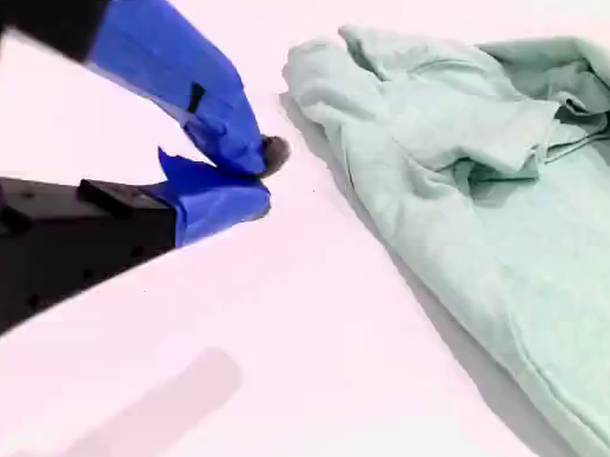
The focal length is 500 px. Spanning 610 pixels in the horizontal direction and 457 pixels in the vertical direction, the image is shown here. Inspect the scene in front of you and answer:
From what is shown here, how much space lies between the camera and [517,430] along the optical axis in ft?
0.387

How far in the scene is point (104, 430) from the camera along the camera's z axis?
0.423 feet

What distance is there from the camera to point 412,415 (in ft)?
0.400

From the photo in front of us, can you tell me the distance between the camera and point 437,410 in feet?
0.401

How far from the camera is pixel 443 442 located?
11.7 cm

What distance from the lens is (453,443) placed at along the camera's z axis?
4.57 inches
